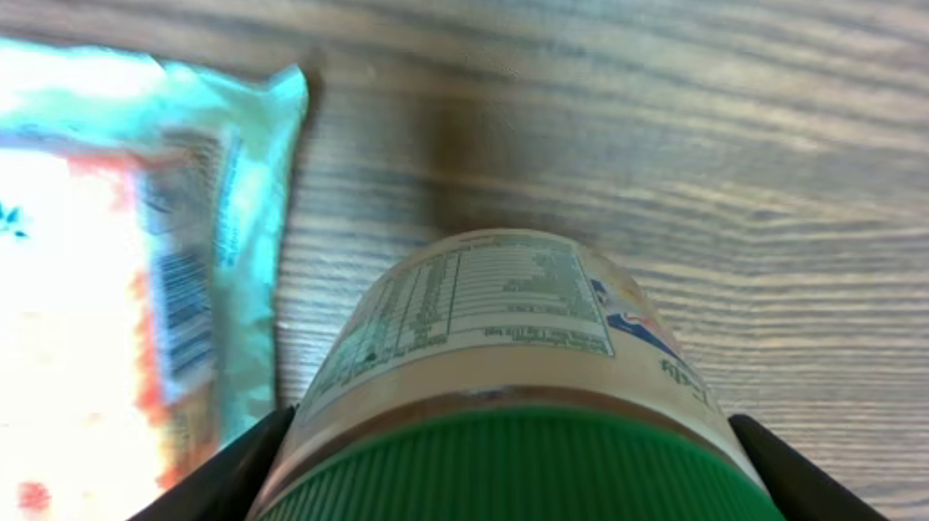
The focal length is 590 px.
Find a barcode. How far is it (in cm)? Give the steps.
Position in the image: (181, 271)
Opposite edges: (181, 251), (187, 374)
Size in pixels = sqrt((187 - 181)**2 + (374 - 251)**2) = 123 px
Physical size ~ 2.5 cm
Depth = focal length * physical size / size in pixels = 590 * 2.5 / 123 = 12.0 cm
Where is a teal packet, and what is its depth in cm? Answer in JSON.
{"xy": [101, 98], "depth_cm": 12.6}
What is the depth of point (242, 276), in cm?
13.5
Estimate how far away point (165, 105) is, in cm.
12.7
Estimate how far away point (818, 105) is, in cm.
15.2
